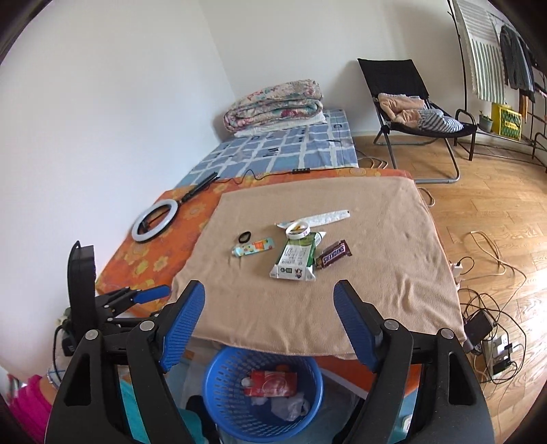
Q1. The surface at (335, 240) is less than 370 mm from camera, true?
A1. No

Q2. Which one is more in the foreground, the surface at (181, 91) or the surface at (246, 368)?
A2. The surface at (246, 368)

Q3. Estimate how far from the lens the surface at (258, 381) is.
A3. Roughly 466 mm

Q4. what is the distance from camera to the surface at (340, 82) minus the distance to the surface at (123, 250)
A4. Roughly 695 mm

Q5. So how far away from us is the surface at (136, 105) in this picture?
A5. Roughly 808 mm

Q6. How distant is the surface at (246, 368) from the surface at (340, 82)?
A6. Roughly 2025 mm

